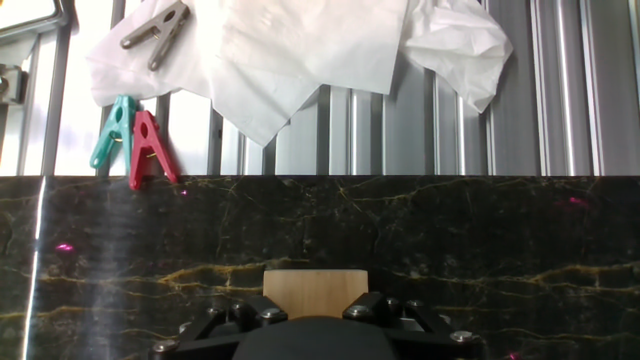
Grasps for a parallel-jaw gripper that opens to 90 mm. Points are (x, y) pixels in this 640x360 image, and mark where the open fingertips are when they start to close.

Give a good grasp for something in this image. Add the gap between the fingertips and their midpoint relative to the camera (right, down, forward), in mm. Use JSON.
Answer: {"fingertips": [[90, 139], [191, 168]], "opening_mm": 76, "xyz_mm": [-131, -16, 325]}

